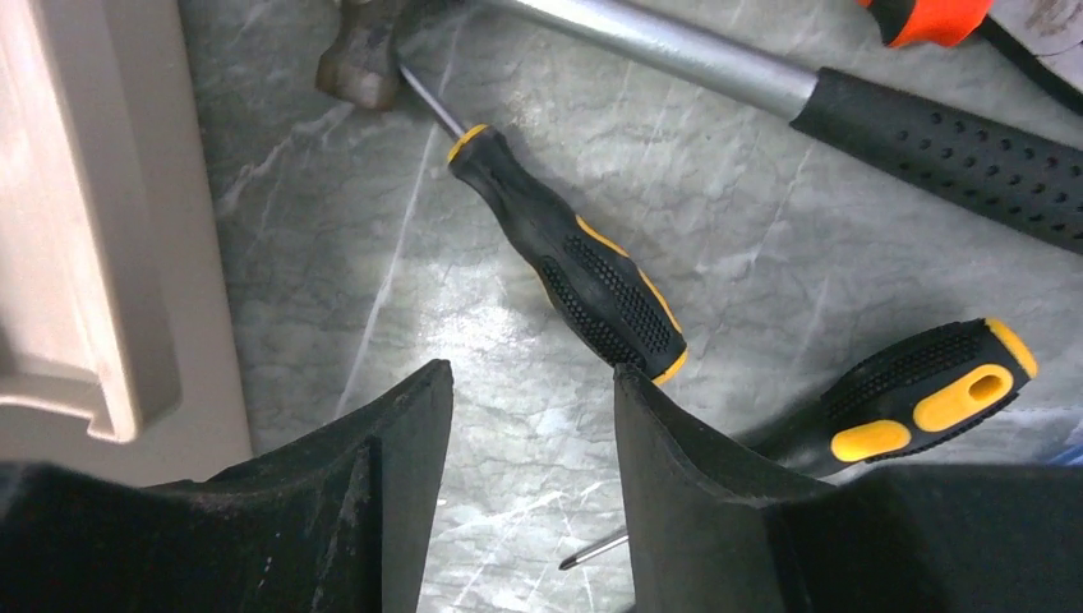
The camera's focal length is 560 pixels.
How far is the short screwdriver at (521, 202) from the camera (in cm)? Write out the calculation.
Real size ~ 11.4 cm
Opposite edges: (400, 64), (672, 375)
Apparent size = sqrt((672 - 400)**2 + (375 - 64)**2) = 413 px
Depth = focal length * real size / apparent size = 560 * 11.4 / 413 = 15.5 cm
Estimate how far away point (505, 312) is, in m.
0.176
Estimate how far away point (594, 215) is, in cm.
15.9
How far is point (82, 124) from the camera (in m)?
0.069
